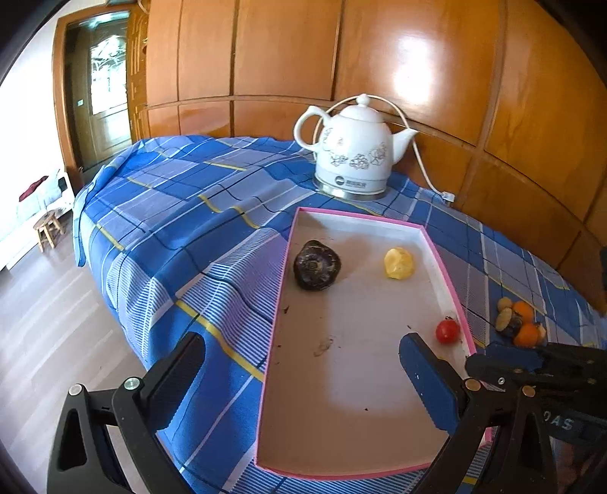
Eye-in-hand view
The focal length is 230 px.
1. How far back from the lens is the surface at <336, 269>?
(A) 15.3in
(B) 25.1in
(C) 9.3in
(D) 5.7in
C
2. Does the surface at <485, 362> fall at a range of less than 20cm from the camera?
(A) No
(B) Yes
B
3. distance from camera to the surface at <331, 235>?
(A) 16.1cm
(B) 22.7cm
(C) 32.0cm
C
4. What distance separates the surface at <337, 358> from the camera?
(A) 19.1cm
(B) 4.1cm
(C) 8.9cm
A
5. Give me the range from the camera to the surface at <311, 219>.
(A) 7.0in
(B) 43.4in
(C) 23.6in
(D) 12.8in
D
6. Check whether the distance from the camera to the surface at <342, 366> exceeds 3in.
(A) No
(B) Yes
B
